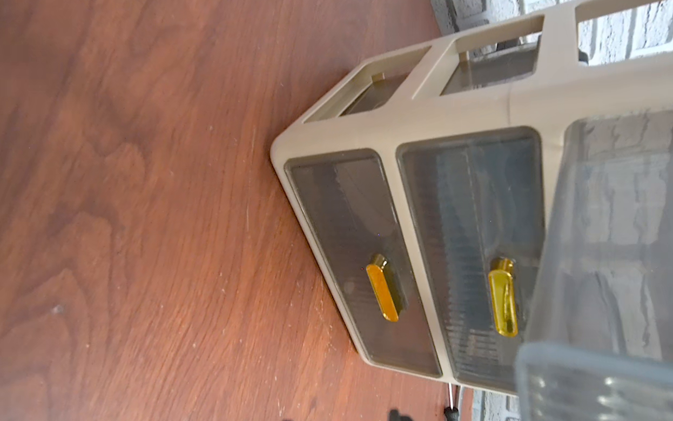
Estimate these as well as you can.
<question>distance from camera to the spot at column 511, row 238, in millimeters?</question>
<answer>about 181 mm</answer>
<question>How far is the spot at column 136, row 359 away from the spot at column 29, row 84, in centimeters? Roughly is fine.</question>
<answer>about 11 cm</answer>
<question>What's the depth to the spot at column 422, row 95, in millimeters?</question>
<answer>about 201 mm</answer>
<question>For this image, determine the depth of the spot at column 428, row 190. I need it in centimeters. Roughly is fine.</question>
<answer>about 19 cm</answer>
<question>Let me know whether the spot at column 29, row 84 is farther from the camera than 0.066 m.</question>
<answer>yes</answer>
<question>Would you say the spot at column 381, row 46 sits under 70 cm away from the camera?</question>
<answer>yes</answer>
